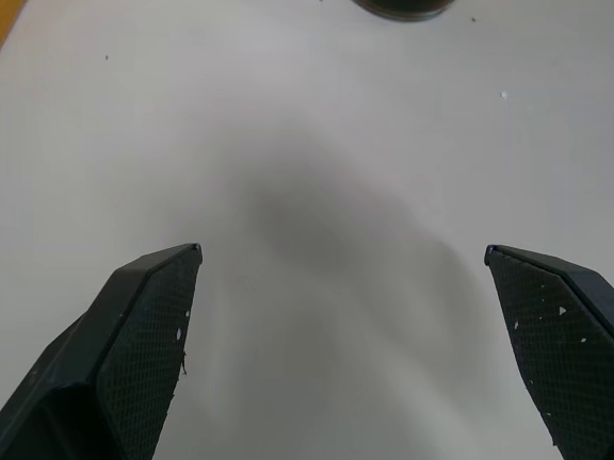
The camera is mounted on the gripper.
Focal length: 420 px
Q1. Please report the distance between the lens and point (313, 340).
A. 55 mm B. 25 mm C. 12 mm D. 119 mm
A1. D

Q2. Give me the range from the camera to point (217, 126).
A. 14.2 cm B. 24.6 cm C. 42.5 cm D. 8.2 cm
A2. A

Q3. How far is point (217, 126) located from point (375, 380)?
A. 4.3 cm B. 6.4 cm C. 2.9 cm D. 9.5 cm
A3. D

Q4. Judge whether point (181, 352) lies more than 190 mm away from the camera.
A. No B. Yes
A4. A

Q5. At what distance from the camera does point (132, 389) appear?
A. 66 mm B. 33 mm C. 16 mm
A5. A

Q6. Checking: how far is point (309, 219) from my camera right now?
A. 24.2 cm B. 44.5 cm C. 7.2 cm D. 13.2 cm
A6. D

